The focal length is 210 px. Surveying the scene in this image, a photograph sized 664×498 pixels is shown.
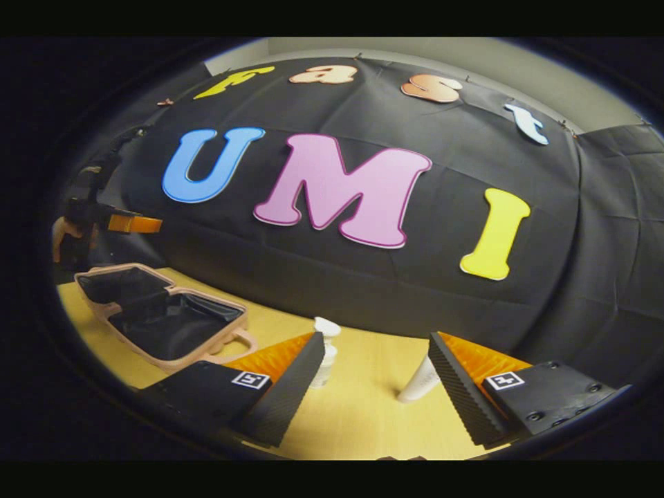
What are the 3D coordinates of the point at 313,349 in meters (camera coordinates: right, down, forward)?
(-0.015, 0.072, 0.120)

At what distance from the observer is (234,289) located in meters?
0.588

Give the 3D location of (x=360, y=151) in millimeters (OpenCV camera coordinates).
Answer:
(56, -270, 453)

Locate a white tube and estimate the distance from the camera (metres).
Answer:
[420,381], 0.254 metres

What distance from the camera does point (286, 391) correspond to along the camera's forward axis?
7.1 centimetres

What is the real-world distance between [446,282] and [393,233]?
0.211 meters

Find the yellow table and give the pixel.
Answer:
(362, 416)

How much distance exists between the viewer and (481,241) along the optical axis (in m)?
0.451

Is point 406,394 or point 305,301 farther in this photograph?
point 305,301

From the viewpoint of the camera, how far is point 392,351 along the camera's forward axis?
465 millimetres

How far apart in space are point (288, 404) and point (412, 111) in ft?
2.193

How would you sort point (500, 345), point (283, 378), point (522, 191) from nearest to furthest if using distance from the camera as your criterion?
point (283, 378) → point (522, 191) → point (500, 345)

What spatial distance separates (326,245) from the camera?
50.8 cm

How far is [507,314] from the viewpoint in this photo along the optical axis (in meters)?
0.477

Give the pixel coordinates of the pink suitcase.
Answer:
(161, 321)

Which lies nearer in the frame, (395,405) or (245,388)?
(245,388)

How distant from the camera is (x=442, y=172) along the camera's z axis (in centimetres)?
43.7

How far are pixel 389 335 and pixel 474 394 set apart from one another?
553 millimetres

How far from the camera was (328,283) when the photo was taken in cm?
53.2

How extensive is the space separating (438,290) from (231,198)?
0.637 m

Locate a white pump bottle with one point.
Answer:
[330,351]
